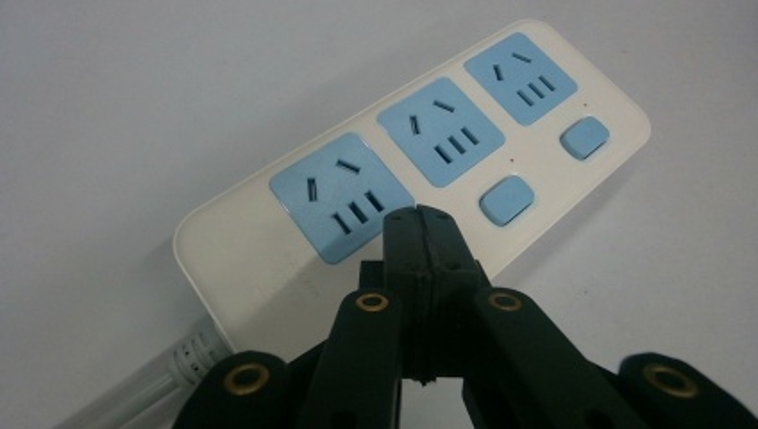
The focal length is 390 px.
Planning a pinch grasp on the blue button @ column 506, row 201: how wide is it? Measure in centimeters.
About 1.2 centimeters
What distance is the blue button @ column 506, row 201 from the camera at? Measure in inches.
About 5.0 inches
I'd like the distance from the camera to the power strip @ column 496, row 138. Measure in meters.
About 0.137 meters
